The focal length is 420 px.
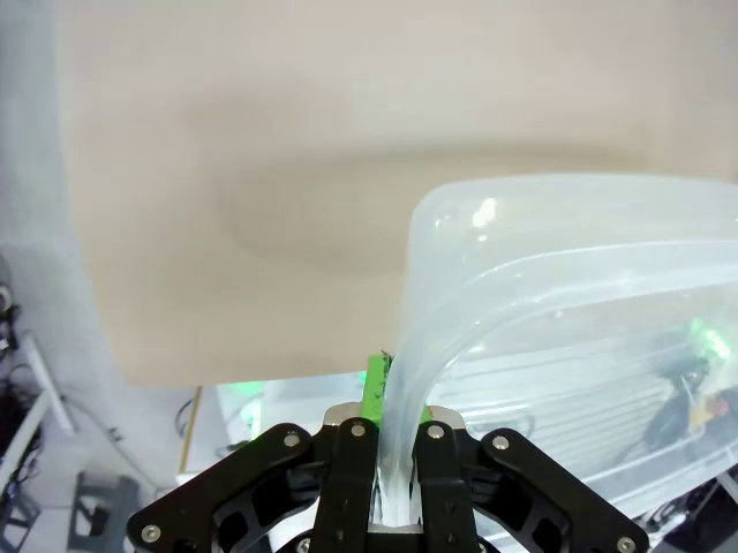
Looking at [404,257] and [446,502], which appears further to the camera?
[404,257]

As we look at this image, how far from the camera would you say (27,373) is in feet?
4.097

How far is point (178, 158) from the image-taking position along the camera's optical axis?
265 mm

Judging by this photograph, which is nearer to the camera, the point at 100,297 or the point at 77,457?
the point at 100,297

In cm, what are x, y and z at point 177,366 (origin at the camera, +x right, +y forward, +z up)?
(-17.0, 33.9, -7.5)

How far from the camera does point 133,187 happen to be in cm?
26.7

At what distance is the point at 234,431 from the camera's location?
0.532m

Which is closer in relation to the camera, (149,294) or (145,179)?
(145,179)

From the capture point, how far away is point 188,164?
0.879ft

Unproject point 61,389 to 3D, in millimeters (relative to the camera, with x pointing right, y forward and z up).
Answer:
(-1232, 1317, -432)

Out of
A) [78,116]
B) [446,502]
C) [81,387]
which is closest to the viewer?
[446,502]

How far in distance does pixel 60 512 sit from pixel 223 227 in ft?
7.818

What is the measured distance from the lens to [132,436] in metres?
1.464

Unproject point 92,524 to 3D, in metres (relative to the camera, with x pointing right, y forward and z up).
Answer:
(-1.300, 1.416, -1.141)

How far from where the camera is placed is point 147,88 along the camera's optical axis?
0.238 m

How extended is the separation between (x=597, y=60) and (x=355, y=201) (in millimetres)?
236

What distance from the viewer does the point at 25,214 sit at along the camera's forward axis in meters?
1.028

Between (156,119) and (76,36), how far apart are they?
3.81 inches

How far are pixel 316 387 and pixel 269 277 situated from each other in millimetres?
215

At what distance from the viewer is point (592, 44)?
10.56 inches

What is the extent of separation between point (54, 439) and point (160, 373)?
5.757 feet

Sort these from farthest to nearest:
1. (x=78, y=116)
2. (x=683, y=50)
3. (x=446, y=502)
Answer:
(x=683, y=50) > (x=78, y=116) > (x=446, y=502)

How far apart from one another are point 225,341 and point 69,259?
3.865 ft
